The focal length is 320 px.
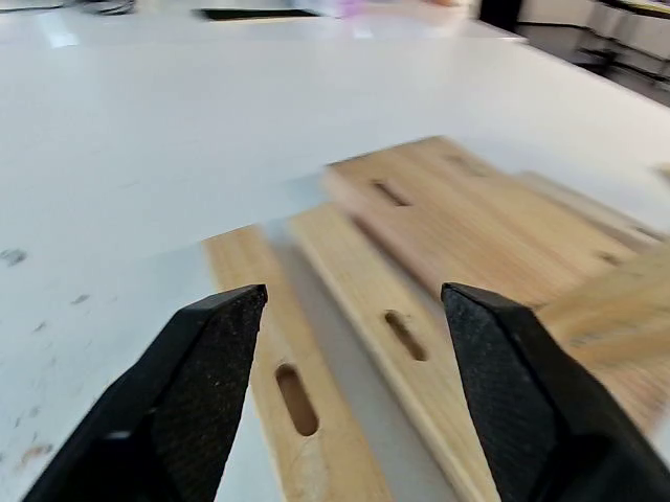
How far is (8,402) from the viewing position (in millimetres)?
131

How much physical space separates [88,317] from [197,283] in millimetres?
52

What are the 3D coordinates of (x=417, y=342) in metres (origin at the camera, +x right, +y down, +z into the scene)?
(0.034, 0.034, 0.151)

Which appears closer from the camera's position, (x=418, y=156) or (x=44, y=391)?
(x=44, y=391)

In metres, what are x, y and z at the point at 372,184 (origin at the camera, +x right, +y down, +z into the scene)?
(0.019, -0.064, 0.230)

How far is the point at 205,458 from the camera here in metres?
0.07

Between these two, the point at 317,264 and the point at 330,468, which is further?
the point at 317,264

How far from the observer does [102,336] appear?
156 mm

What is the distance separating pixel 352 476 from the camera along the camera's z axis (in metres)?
0.11

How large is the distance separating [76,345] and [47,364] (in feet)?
0.04

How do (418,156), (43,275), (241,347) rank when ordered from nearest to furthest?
(241,347)
(43,275)
(418,156)

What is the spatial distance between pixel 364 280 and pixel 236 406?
10.4cm

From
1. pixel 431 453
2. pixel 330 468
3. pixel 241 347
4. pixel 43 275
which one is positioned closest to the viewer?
pixel 241 347

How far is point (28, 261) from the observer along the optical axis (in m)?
0.18

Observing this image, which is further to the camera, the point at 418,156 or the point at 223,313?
the point at 418,156

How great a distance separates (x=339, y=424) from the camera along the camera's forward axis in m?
0.12

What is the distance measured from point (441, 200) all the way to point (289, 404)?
6.78 inches

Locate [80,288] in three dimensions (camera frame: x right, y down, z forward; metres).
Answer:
(-0.143, 0.009, 0.171)

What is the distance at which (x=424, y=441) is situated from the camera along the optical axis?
5.56 inches

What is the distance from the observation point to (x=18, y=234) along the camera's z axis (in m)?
0.19

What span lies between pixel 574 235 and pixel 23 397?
1.050 ft

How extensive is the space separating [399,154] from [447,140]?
0.06 metres

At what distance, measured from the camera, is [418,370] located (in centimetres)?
14.2
